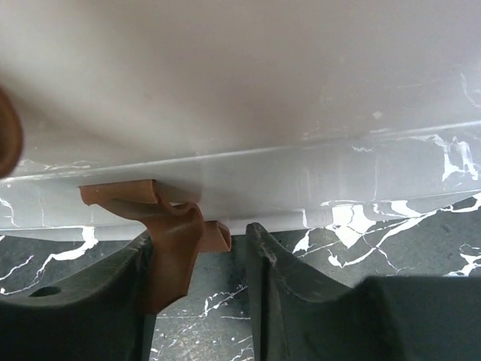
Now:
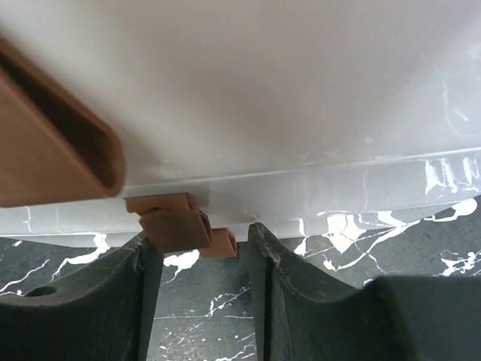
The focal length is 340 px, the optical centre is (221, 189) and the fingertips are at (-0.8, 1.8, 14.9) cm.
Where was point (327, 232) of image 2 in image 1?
[332, 224]
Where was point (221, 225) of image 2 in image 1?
[214, 216]
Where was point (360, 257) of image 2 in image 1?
[369, 252]
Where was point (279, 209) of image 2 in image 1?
[279, 198]
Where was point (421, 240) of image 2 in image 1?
[437, 233]
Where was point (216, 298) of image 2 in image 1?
[210, 297]
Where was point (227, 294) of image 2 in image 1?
[223, 293]
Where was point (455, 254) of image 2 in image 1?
[476, 249]
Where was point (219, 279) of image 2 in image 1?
[214, 276]
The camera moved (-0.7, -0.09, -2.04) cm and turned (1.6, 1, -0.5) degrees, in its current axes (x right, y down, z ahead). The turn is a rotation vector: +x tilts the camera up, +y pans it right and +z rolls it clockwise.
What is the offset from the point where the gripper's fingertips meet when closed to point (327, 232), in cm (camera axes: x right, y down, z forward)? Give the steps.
Match in image 1: (332, 224)
Lens distortion: small
With the camera's turn undone = (332, 224) rotated by (-1.6, -1, 0.5) degrees = (325, 234)
Disparity in x = 325 - 327 = -2 px, too small to triangulate
Depth ≈ 21.4 cm
Right of the camera = (x - centre x) × depth / focal length = (327 - 221) × 21.4 / 340 = 6.7 cm
Down from the camera = (y - centre y) × depth / focal length = (232 - 189) × 21.4 / 340 = 2.7 cm
From the fingertips = (right, down, depth) - fingertips = (6.7, 2.7, 21.4) - (-0.8, 1.8, 14.9) = (7.5, 0.9, 6.5) cm
Between the fingers? no
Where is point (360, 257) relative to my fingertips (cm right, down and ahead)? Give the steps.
Match in image 1: (369, 252)
Lens distortion: small
With the camera's turn undone = (369, 252) rotated by (-1.6, -1, 0.5) degrees = (362, 263)
Disparity in y = 263 - 257 = 6 px, too small to triangulate
Depth ≈ 21.6 cm
Right of the camera = (x - centre x) × depth / focal length = (360 - 221) × 21.6 / 340 = 8.8 cm
Down from the camera = (y - centre y) × depth / focal length = (257 - 189) × 21.6 / 340 = 4.3 cm
From the fingertips = (right, down, depth) - fingertips = (8.8, 4.3, 21.6) - (-0.8, 1.8, 14.9) = (9.6, 2.5, 6.7) cm
Between the fingers? no
